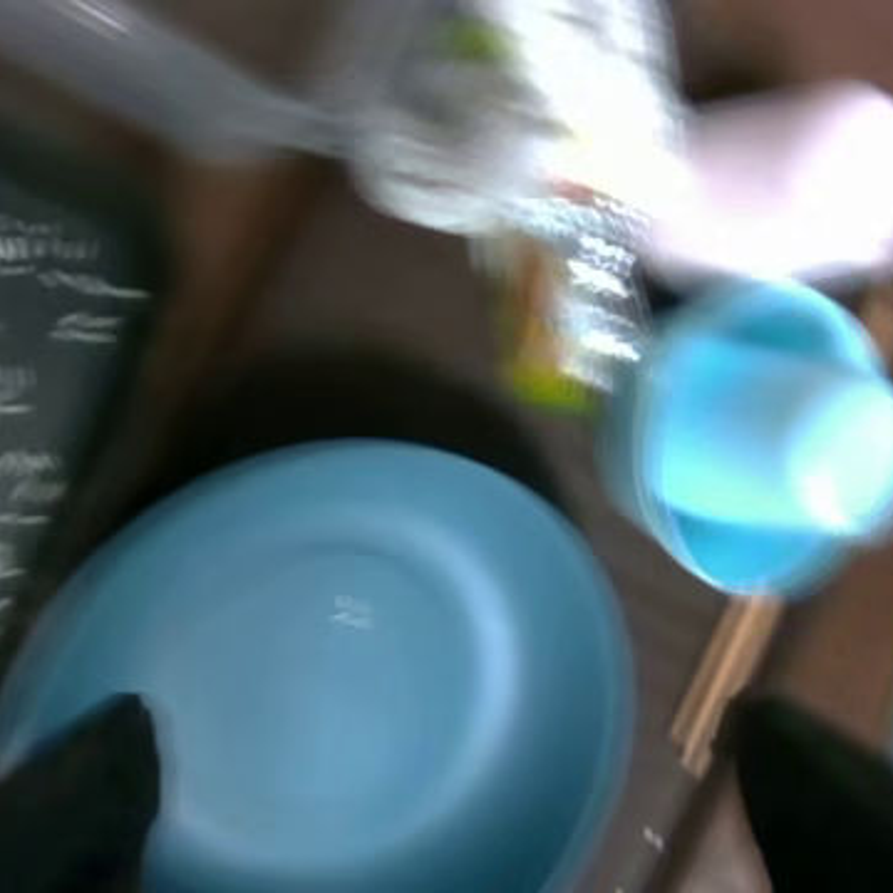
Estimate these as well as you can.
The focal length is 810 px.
Operator: For alignment with the plate @ (363,656), is a left correction of the hand required?
A: Yes
B: No
Robot: A
Operator: Looking down the gripper's axis, how far ahead of the tips is the plate @ (363,656)?
A: 70.3 centimeters
B: 33.9 centimeters
C: 16.4 centimeters
Robot: C
